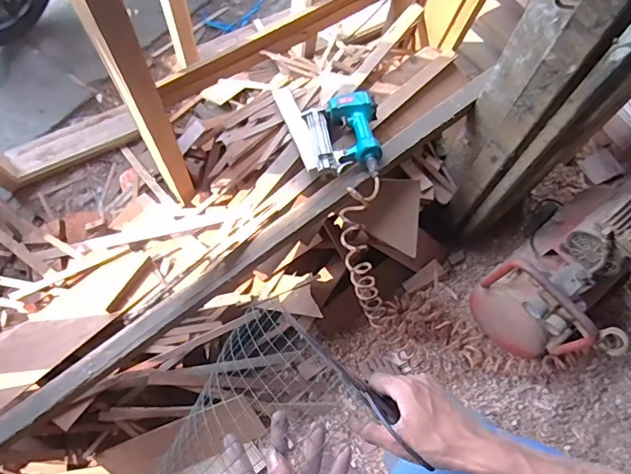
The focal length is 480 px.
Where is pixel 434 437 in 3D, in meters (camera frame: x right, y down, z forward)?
(0.106, 0.179, 0.413)

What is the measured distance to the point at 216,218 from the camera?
115.6 centimetres

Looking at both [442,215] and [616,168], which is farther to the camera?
[616,168]

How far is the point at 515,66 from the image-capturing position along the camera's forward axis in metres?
0.977

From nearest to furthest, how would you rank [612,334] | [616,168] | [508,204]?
[612,334] < [508,204] < [616,168]

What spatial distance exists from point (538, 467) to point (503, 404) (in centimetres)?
95.4

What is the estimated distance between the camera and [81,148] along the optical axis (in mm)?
1593

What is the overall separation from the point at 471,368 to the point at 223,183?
834 millimetres

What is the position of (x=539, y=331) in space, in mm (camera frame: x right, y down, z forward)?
(552, 233, 1151)

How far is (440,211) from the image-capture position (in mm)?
1423

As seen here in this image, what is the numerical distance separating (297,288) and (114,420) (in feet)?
1.787

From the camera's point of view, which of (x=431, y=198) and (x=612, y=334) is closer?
(x=612, y=334)

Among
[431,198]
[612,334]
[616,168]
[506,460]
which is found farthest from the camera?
[616,168]

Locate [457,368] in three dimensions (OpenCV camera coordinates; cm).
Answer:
(39.6, 36.5, 129.6)

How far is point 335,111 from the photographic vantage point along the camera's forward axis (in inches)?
43.39

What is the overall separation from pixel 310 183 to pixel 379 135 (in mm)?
255

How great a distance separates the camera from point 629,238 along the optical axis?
0.929 metres

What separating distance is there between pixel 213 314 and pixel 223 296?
0.309 ft

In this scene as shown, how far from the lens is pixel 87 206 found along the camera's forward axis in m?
1.577

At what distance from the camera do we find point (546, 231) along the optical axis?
4.180 ft

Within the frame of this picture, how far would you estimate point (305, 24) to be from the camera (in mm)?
1423

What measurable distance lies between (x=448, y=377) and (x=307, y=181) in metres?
0.688

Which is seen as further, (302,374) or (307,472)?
(302,374)
